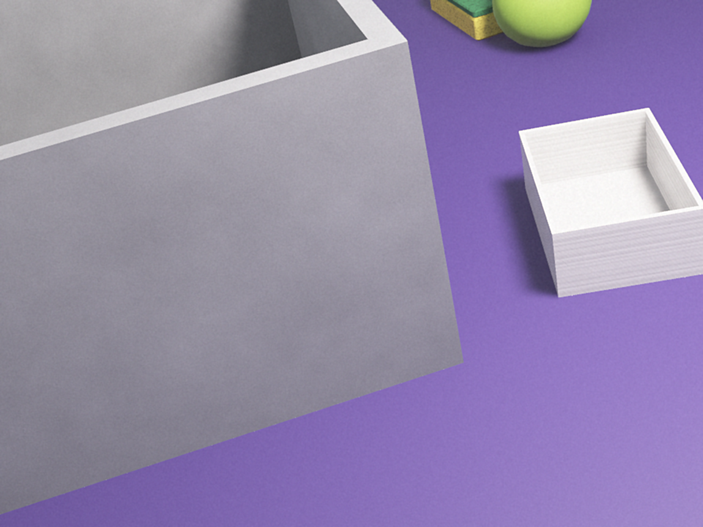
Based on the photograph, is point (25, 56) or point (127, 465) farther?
point (25, 56)

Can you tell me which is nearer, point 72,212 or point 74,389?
point 72,212

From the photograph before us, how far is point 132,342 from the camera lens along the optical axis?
0.439 m

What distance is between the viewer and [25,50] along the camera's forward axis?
0.607 m

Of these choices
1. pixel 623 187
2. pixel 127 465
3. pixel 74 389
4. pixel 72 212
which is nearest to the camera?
pixel 72 212

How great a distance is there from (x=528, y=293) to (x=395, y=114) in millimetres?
157

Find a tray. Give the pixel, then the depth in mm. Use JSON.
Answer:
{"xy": [608, 189], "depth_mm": 587}

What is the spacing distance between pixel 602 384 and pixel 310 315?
0.452 feet

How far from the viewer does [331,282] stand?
449mm

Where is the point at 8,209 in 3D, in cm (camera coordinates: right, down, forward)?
(-13.4, -2.1, 39.3)

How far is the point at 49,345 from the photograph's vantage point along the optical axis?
16.91 inches

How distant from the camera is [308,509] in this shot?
1.429 feet

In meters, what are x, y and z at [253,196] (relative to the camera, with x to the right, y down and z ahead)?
(-0.041, -0.028, 0.417)

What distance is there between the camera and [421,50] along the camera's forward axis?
0.808 meters

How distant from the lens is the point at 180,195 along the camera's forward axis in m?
0.408

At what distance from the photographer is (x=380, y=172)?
16.76 inches

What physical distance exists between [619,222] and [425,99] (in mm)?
272

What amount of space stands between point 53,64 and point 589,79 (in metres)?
0.364
